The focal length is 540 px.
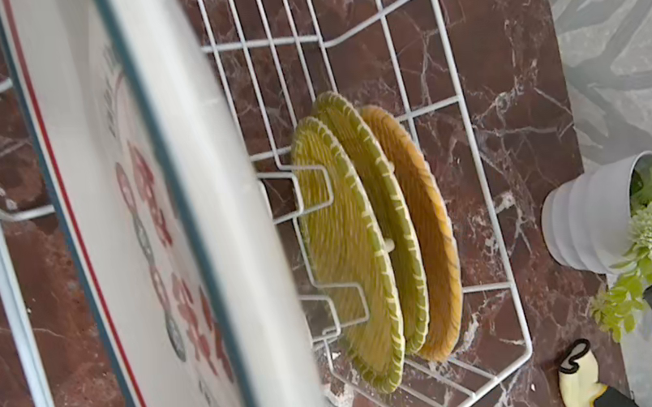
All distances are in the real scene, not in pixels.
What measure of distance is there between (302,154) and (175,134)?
0.33m

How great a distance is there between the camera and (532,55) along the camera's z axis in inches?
27.43

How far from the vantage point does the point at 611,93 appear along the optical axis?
0.77 m

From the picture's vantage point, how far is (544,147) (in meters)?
0.69

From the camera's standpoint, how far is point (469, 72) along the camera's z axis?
0.62m

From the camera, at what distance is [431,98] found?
0.58 m

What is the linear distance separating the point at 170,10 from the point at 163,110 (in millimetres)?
13

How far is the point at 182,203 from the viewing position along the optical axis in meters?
0.05

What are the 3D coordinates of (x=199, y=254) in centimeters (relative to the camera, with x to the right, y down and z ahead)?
(-1.2, 0.5, 5.2)

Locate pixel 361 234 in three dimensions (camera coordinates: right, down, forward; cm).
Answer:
(2.1, 1.7, 31.3)

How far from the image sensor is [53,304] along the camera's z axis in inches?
13.74

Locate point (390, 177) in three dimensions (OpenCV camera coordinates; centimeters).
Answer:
(3.7, -1.4, 30.7)

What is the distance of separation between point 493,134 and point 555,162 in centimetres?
12.0

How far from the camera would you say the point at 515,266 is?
0.62 m

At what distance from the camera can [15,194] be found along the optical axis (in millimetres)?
347

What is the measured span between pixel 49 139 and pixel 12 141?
0.23 meters
